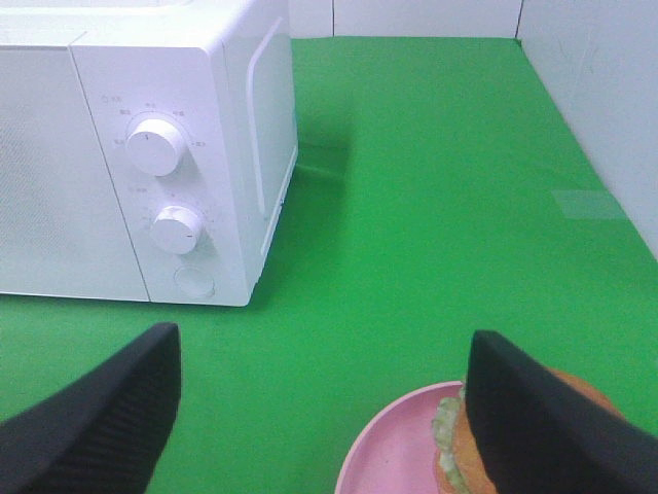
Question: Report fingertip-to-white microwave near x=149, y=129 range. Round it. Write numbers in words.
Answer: twenty-seven centimetres

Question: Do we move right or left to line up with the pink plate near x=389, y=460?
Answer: right

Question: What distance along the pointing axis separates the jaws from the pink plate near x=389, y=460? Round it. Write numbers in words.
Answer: seventeen centimetres

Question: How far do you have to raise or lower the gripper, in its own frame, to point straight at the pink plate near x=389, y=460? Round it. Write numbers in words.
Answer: down: twenty centimetres

